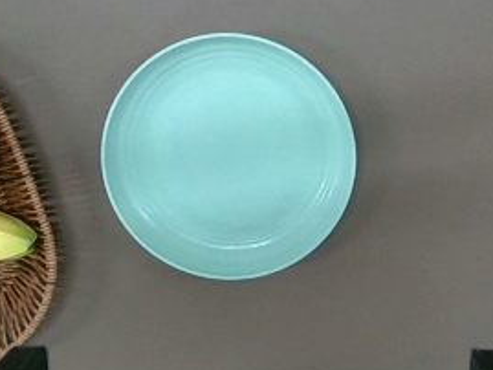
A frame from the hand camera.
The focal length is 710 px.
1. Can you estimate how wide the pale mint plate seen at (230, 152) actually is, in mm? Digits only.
196
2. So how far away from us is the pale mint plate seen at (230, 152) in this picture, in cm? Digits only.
57.2
